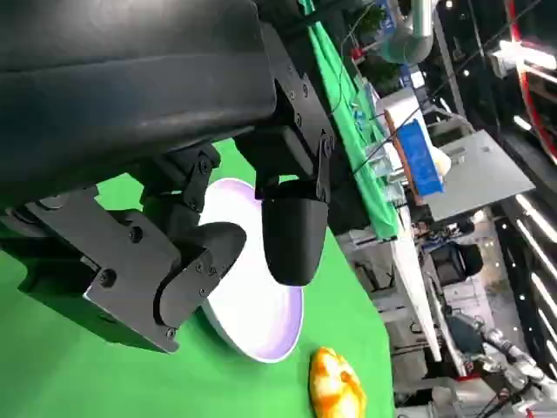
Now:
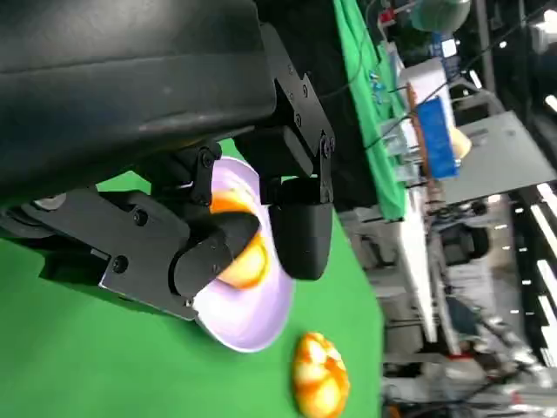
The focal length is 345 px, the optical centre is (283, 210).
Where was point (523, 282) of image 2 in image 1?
[519, 298]
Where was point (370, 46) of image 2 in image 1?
[347, 78]
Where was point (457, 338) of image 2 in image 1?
[462, 358]
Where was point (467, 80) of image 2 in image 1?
[438, 106]
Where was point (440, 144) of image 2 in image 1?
[423, 162]
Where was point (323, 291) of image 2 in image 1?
[329, 307]
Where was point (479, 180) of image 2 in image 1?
[463, 195]
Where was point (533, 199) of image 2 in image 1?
[517, 214]
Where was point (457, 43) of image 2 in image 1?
[424, 74]
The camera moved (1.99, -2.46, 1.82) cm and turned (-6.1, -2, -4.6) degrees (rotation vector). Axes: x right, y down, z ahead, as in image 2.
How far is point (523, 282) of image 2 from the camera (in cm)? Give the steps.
Match in image 1: (519, 298)
Lens distortion: small
With the camera's turn undone = (519, 298) rotated by (6.1, 2, 4.6) degrees = (525, 280)
Disparity in x = 525 - 523 = 2 px, too small to triangulate
Depth ≈ 416.6 cm
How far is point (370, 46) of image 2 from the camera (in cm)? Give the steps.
Match in image 1: (347, 78)
Lens distortion: small
With the camera's turn undone = (347, 78) rotated by (6.1, 2, 4.6) degrees = (375, 39)
Disparity in y = 39 - 46 = -7 px, too small to triangulate
Depth ≈ 97.4 cm
